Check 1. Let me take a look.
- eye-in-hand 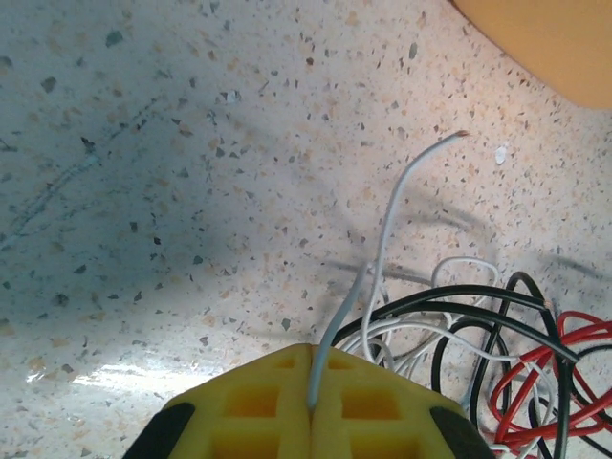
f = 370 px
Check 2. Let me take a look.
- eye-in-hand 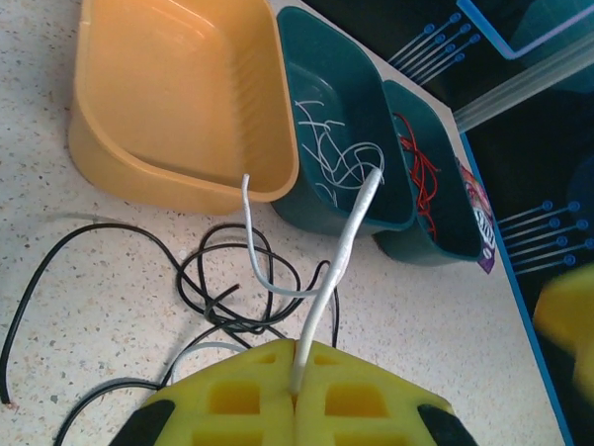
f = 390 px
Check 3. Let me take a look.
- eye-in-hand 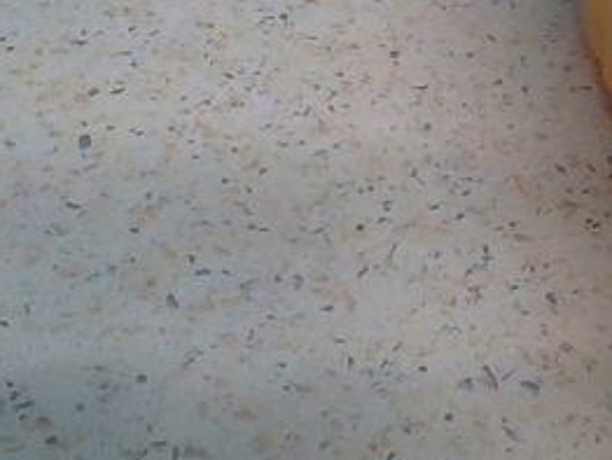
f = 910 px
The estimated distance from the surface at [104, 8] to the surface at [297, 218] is 10.2 cm.
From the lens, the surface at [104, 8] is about 28.1 cm away.
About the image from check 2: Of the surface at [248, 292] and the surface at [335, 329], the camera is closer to the surface at [248, 292].
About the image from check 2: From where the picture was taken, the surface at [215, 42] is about 38.8 cm away.
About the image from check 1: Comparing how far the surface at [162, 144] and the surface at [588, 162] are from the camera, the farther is the surface at [588, 162].
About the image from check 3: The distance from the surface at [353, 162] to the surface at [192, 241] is 5.0 cm.
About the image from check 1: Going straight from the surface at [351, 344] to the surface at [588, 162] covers 15.9 cm.
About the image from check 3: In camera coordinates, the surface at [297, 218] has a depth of 23.0 cm.
